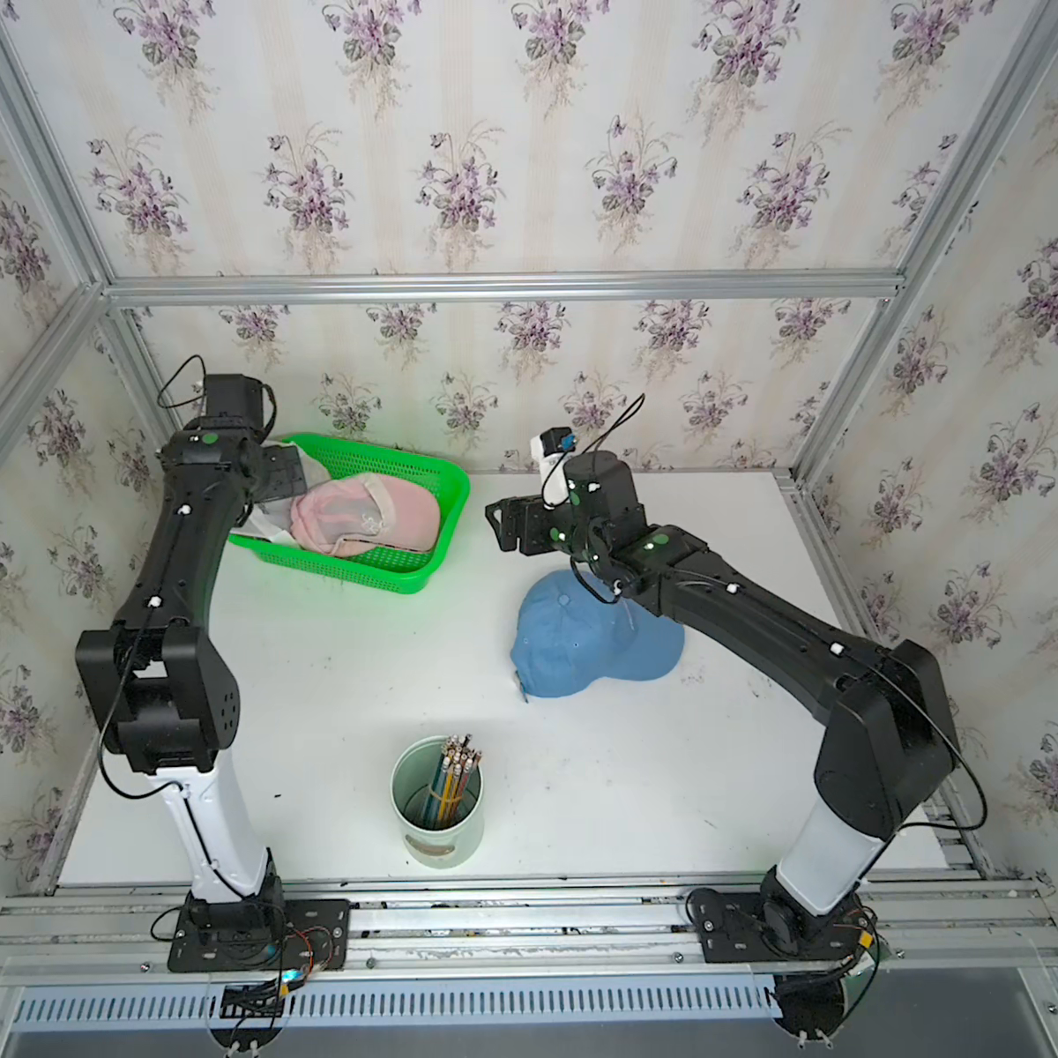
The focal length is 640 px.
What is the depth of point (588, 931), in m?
0.757
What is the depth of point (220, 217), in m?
0.905
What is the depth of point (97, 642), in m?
0.487
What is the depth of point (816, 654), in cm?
49.4
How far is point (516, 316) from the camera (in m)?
1.037
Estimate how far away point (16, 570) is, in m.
0.800
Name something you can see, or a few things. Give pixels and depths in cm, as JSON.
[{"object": "aluminium mounting rail", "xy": [511, 930], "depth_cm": 75.8}, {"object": "coloured pencils bundle", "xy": [460, 757], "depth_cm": 69.9}, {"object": "green pencil cup", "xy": [455, 845], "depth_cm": 78.7}]
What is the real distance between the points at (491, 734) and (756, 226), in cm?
82.8
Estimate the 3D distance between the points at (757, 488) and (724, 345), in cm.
30.9
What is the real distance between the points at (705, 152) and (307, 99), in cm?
52.2
